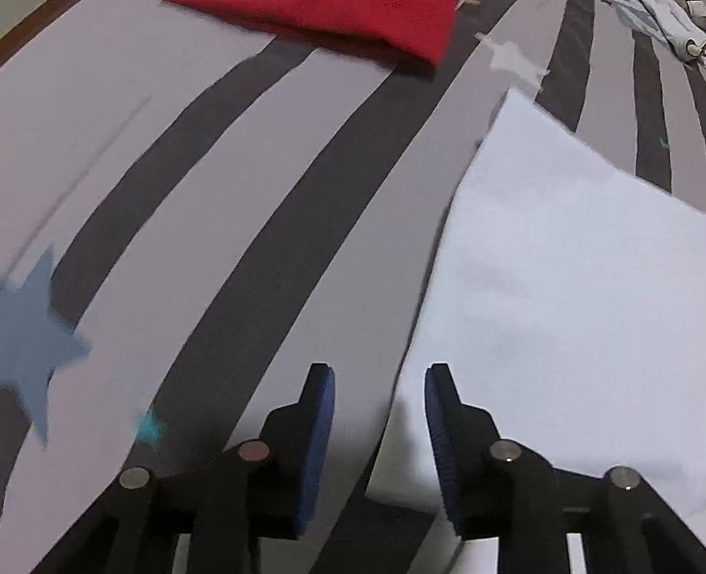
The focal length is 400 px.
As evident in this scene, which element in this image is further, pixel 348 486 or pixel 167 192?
pixel 167 192

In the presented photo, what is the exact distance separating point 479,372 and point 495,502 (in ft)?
0.396

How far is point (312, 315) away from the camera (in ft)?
0.628

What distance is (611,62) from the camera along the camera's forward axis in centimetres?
30.7

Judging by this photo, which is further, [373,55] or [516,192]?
[373,55]

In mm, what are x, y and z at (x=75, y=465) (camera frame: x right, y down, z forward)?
(-144, 92, 154)

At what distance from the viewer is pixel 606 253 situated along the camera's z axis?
0.713 feet

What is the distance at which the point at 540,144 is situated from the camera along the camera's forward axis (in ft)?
0.794

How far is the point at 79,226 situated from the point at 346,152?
0.553 ft

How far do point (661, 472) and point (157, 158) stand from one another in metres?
0.363

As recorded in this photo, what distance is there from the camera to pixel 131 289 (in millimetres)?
187

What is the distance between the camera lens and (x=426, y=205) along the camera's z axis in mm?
218

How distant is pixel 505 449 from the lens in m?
0.078

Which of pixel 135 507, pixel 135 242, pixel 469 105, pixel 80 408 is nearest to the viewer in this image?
pixel 135 507

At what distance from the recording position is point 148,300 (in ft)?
0.611

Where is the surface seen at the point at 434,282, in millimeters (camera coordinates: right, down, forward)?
(42, -2, 201)

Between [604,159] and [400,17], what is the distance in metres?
0.185

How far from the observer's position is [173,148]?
0.218 m

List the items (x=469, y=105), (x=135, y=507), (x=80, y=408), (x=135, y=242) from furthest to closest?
(x=469, y=105) → (x=135, y=242) → (x=80, y=408) → (x=135, y=507)

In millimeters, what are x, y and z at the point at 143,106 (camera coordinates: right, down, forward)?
(-147, -121, 228)

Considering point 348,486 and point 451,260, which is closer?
point 348,486

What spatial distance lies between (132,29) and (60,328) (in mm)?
263

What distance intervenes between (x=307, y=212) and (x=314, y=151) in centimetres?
4.2
